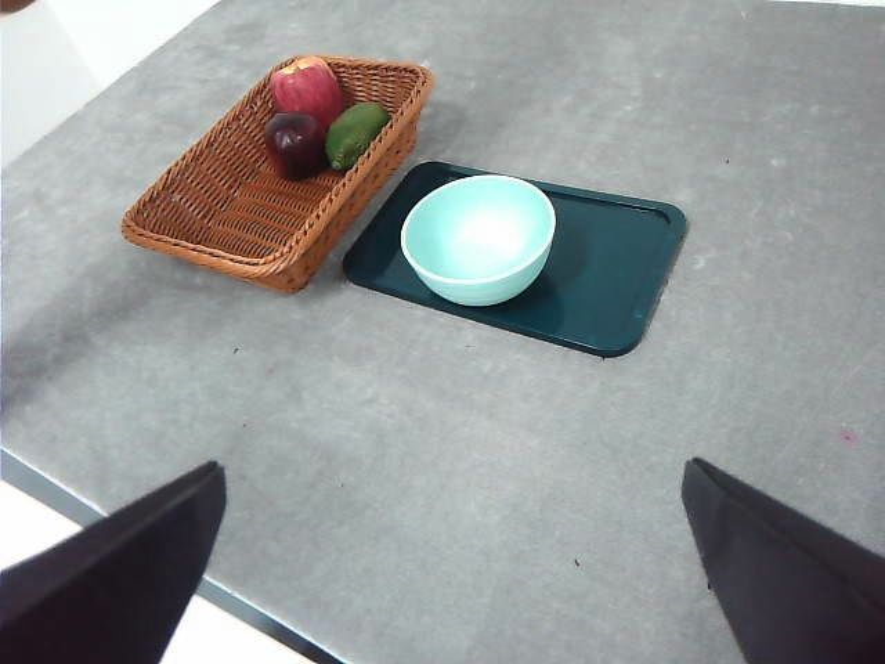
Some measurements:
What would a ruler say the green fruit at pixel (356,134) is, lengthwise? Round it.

About 0.08 m

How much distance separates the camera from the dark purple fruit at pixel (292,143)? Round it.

About 0.59 m

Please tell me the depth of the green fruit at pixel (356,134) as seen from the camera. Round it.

About 0.59 m

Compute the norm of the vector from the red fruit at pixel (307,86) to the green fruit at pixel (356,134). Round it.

About 0.09 m

